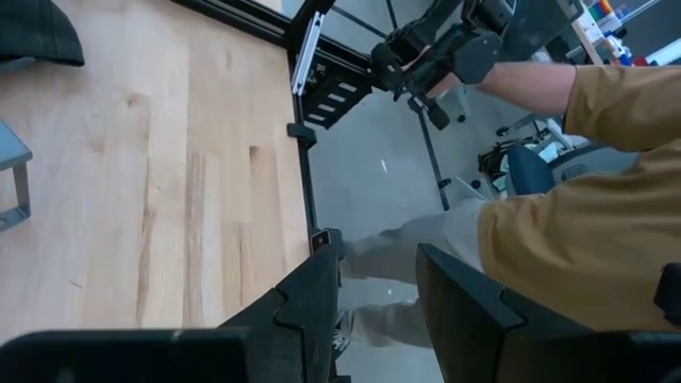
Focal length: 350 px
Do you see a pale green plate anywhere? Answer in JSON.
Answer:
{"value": false}
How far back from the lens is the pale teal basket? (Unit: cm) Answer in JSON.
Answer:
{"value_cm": null}
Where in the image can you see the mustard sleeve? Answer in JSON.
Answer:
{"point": [623, 107]}
